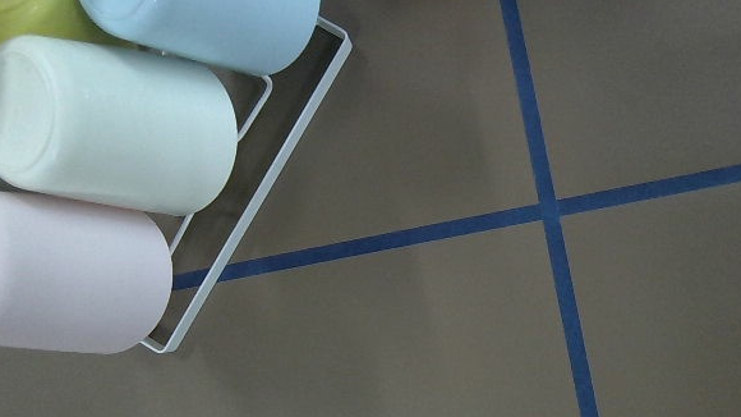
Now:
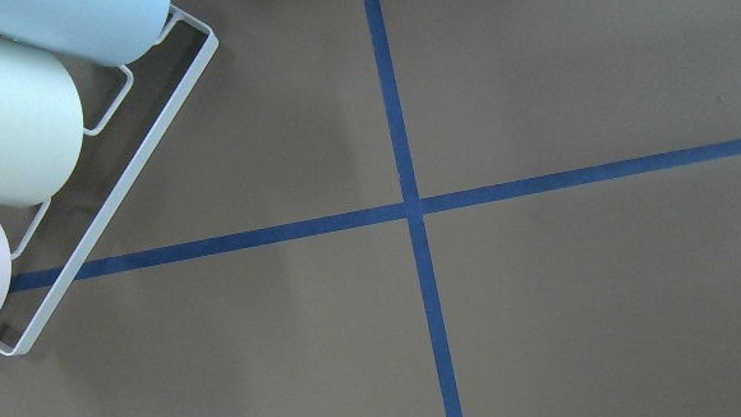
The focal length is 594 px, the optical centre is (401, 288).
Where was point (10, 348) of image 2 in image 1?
[161, 346]
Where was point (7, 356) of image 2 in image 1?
[158, 353]
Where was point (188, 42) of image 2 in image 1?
[323, 47]
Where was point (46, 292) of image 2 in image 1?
[193, 293]
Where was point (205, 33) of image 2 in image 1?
[339, 37]
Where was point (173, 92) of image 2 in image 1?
[309, 97]
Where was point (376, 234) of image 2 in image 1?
[510, 237]
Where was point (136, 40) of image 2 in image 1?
[285, 50]
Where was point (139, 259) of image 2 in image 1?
[277, 261]
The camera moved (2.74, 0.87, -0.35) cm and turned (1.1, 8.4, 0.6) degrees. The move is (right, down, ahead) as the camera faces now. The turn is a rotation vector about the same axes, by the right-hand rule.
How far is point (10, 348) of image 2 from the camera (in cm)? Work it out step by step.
In image 1: (161, 346)
Lens distortion: small
Without the rotation = (161, 346) rotated by (-1.1, -8.4, -0.6) degrees = (53, 366)
Parallax in x = 53 - 10 = 43 px
Pixels from centre = 53 - 401 = -348 px
Depth = (focal length * move right - pixels from centre * move ahead) / parallax = (594 * 2.74 - (-348) * (-0.35)) / 43 = (1627.56 - 121.8) / 43 = 1505.76 / 43 = 35.0 cm
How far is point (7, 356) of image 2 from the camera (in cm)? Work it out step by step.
In image 1: (158, 353)
Lens distortion: small
Without the rotation = (158, 353) rotated by (-1.1, -8.4, -0.6) degrees = (49, 373)
Parallax in x = 49 - 7 = 42 px
Pixels from centre = 49 - 401 = -352 px
Depth = (focal length * move right - pixels from centre * move ahead) / parallax = (594 * 2.74 - (-352) * (-0.35)) / 42 = (1627.56 - 123.2) / 42 = 1504.36 / 42 = 35.8 cm
